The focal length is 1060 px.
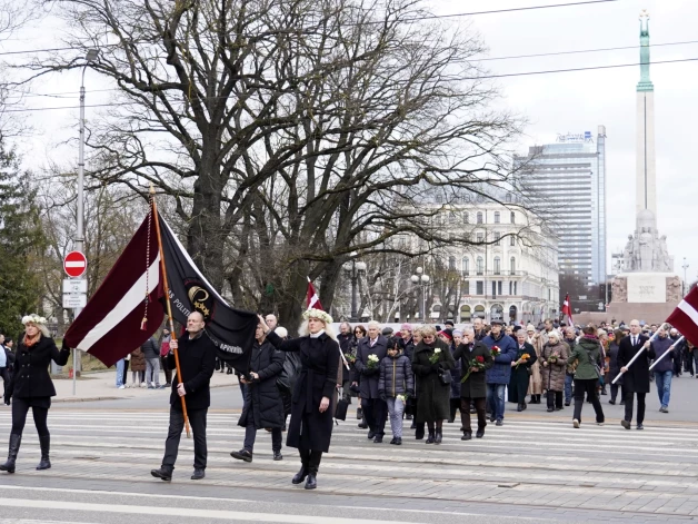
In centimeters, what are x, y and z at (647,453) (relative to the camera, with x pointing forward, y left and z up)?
(1470, -413, -265)

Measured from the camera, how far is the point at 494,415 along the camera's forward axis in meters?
19.5

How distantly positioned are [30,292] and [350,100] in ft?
70.4

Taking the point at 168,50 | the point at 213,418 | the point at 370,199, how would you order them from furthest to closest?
1. the point at 370,199
2. the point at 168,50
3. the point at 213,418

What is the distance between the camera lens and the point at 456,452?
1473 centimetres

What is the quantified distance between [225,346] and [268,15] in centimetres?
2089

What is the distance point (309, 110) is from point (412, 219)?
24.3 feet

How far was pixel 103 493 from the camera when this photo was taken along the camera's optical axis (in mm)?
10351

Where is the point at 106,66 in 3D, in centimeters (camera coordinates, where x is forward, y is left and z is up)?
(3180, 725, 584)

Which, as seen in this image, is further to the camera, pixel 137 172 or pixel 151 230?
pixel 137 172

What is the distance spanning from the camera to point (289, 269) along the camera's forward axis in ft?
118

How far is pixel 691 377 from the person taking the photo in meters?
39.0

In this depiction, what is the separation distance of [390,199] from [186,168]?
7.38m

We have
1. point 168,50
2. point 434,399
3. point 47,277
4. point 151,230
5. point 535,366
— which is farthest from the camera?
point 47,277

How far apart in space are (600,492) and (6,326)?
37768 mm

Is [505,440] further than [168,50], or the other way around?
[168,50]

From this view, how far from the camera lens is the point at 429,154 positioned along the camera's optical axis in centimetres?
3477

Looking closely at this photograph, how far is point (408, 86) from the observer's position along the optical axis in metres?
33.8

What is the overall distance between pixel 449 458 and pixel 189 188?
39.7 m

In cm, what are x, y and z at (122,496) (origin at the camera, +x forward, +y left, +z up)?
(1015, 216, -224)

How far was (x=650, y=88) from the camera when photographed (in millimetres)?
79048

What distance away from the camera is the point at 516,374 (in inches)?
897

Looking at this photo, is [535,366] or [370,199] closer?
[535,366]
